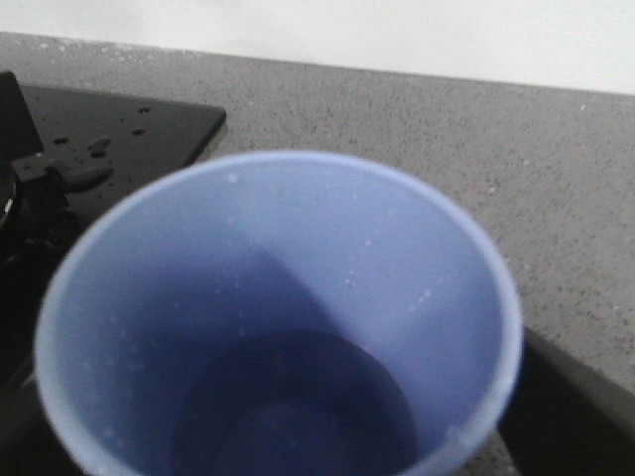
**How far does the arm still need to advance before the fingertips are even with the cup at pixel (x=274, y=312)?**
Approximately 31 mm.

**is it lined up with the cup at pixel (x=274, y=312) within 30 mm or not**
Yes.

